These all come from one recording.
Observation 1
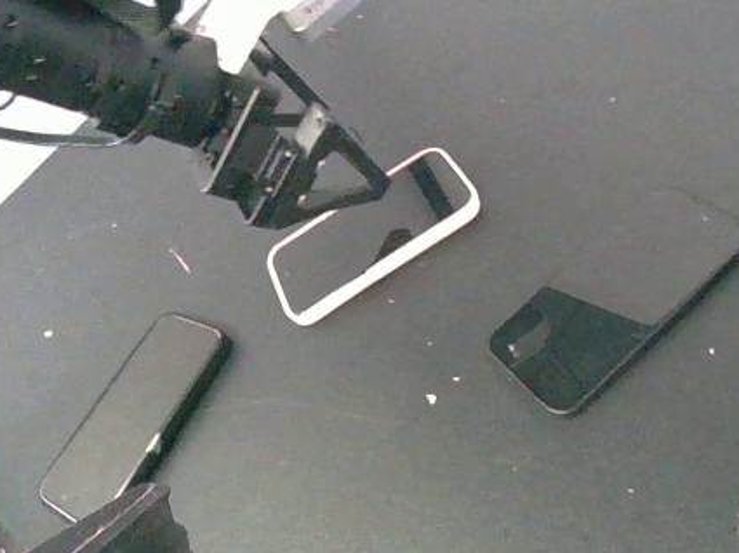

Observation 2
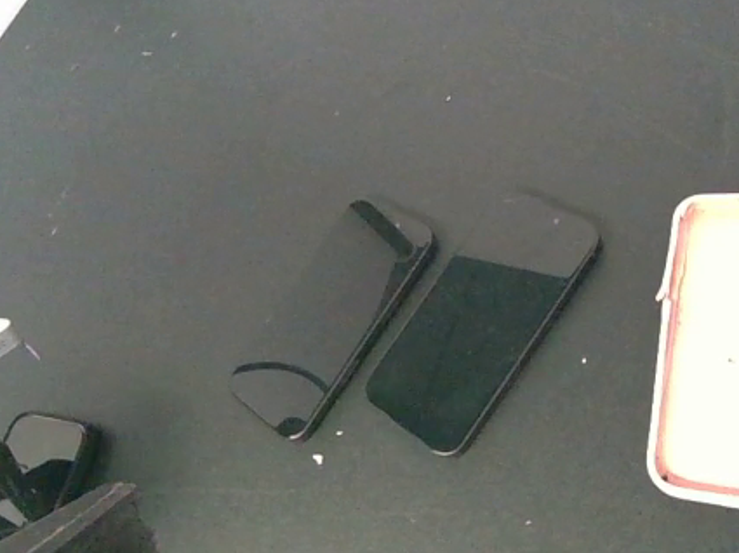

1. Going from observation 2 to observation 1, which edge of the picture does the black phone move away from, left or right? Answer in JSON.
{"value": "right"}
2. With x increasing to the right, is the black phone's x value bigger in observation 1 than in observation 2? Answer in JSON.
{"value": "no"}
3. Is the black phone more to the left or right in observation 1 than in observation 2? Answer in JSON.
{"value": "left"}
